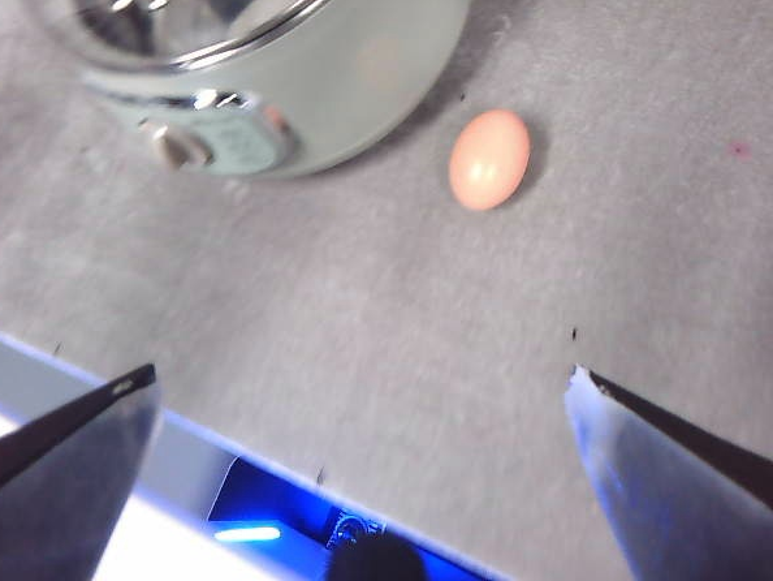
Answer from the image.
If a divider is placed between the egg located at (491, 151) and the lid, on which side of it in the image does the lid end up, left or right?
left
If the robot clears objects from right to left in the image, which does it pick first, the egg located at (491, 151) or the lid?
the egg
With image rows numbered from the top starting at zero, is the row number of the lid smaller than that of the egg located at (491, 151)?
yes
